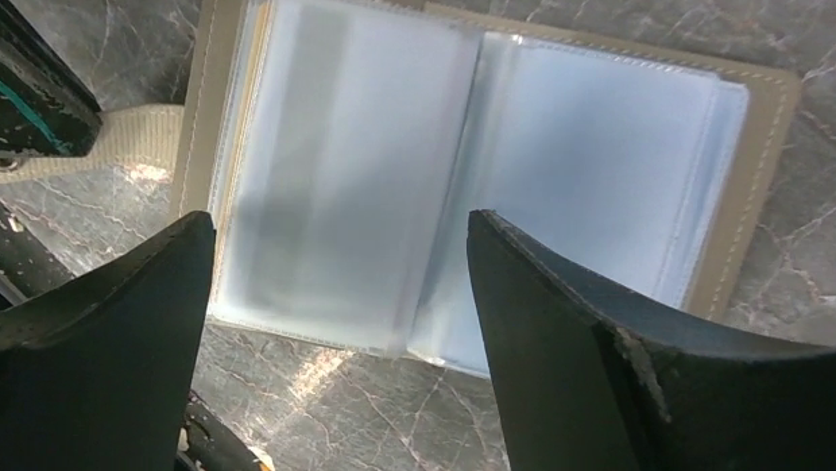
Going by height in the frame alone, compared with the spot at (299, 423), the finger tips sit higher.
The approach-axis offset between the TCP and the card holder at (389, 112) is 27 millimetres.
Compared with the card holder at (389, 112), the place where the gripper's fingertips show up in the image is lower.
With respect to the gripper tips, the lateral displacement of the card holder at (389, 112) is 13 millimetres right.
